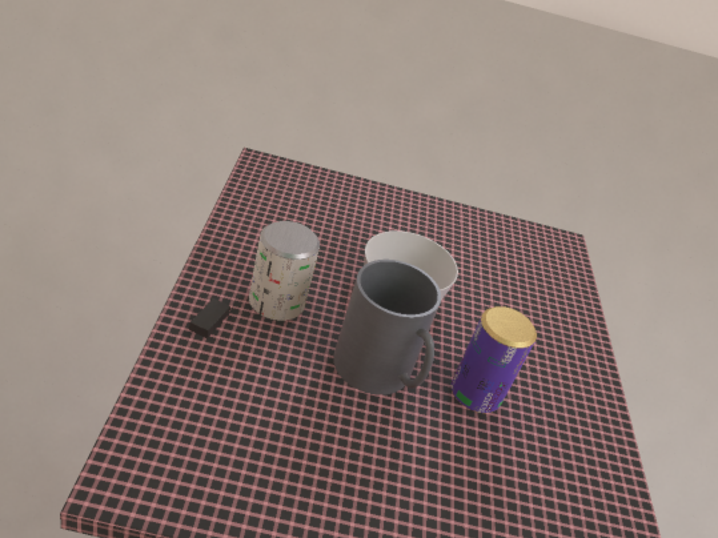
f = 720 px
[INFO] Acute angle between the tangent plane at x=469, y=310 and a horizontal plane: 0 degrees
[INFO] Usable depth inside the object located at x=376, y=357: 5in
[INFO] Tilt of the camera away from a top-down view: 53 degrees
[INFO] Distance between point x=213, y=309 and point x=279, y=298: 3in
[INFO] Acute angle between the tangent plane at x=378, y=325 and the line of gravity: 0 degrees
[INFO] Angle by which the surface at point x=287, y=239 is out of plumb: 90 degrees
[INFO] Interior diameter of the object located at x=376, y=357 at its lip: 4in
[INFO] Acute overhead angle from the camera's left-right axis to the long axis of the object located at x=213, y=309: 68 degrees
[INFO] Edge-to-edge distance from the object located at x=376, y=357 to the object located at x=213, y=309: 6in
